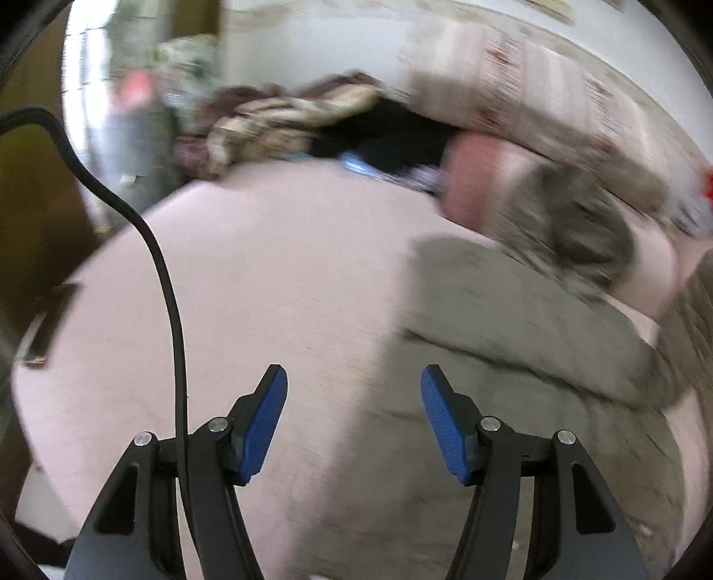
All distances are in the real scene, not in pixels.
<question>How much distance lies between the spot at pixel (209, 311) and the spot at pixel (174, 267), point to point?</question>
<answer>4.6 in.</answer>
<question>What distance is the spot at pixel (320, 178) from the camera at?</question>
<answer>21.6 in.</answer>
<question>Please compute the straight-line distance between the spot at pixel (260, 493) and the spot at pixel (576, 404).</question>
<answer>12.8 in.</answer>
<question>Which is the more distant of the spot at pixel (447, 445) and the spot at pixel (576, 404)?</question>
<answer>The spot at pixel (576, 404).</answer>
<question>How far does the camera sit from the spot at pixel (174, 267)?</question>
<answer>12.9 in.</answer>
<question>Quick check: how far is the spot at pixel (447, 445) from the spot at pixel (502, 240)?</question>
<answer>17.3 in.</answer>
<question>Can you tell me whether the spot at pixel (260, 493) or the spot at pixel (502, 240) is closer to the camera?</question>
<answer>The spot at pixel (260, 493).</answer>
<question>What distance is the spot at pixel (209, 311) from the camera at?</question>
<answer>11.1 in.</answer>
